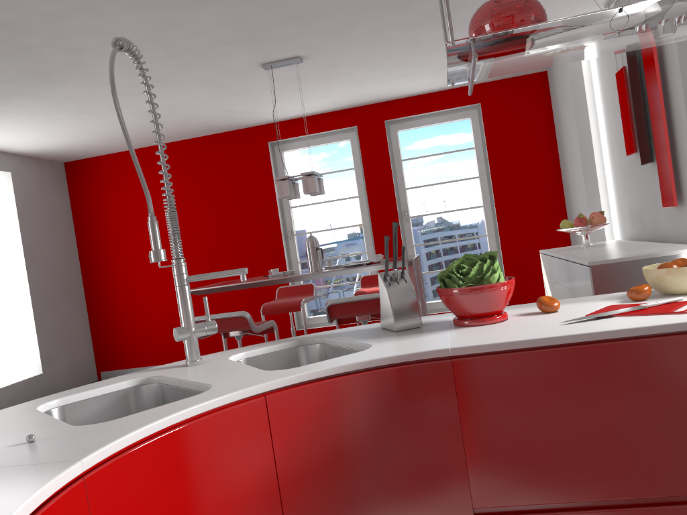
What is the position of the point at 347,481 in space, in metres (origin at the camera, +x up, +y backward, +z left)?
(-0.53, -1.42, -0.01)

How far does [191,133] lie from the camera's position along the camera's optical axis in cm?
648

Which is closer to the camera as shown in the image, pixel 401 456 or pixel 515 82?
pixel 401 456

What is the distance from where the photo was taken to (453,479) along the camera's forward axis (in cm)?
145

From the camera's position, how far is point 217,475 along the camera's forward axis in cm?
125

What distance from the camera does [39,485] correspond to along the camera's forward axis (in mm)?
869

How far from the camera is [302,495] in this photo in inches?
54.1

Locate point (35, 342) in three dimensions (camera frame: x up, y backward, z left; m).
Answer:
(-0.89, -6.16, 3.19)

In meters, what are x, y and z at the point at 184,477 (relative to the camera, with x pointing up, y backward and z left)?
(-0.44, -1.18, 0.32)

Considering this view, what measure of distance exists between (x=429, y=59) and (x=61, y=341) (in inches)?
191

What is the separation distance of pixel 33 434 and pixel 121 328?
244 inches

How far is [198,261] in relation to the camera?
676 cm

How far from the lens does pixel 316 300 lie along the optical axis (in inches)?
262

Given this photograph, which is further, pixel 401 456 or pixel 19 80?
pixel 19 80

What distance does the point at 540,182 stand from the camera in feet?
19.9

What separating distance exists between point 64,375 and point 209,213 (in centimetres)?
236

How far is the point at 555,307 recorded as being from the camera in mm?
1711

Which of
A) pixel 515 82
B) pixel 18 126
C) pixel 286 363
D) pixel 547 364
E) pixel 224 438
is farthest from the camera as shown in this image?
pixel 515 82

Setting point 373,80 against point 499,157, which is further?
point 499,157

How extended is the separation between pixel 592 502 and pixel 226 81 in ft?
13.8

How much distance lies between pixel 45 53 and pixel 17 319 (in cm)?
352

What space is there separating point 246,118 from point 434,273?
101 inches

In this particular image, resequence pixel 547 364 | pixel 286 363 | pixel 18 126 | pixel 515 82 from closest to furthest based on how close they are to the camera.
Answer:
pixel 547 364
pixel 286 363
pixel 18 126
pixel 515 82
